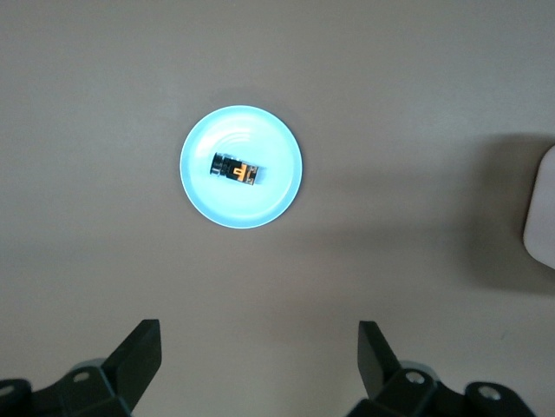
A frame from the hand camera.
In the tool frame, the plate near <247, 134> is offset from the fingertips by 0.040 m to the left, 0.150 m up and 0.362 m forward.
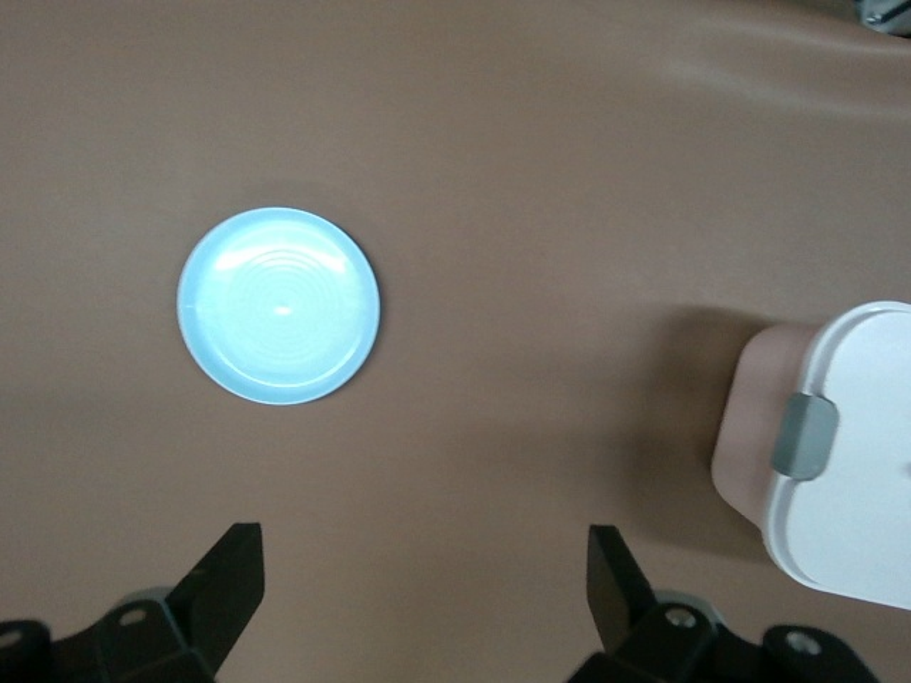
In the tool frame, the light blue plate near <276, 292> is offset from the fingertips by 0.166 m to the left, 0.083 m up and 0.373 m forward.
